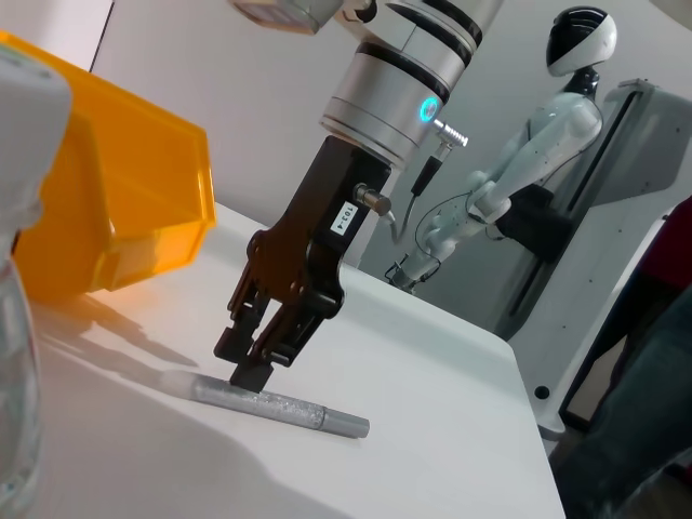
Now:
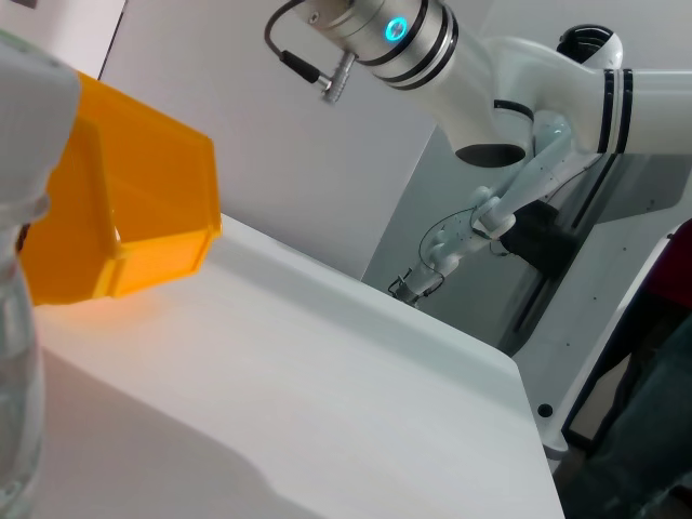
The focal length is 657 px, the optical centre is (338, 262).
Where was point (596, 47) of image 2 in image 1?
[589, 28]
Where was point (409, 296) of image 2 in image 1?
[405, 282]
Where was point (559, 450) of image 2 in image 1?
[556, 431]
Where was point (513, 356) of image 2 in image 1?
[509, 340]
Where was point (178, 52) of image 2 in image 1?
[170, 41]
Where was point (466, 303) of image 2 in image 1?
[463, 287]
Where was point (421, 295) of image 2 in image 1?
[417, 281]
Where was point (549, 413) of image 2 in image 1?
[546, 395]
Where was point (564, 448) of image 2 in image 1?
[562, 429]
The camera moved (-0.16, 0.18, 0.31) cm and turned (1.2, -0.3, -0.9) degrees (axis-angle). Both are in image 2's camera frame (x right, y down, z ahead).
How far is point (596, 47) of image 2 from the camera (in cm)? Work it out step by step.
Same point in image 1: (589, 28)
Lens distortion: small
Corrected for the turn = (589, 28) rotated by (-1.2, 0.3, 0.9) degrees = (595, 47)
Parallax in x = 595 - 596 = -1 px, too small to triangulate
Depth: about 190.2 cm
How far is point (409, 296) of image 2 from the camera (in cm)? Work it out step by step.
Same point in image 1: (405, 282)
Lens distortion: small
Corrected for the turn = (405, 282) rotated by (-1.2, 0.3, 0.9) degrees = (408, 297)
Parallax in x = 408 - 409 = -1 px, too small to triangulate
Depth: about 203.7 cm
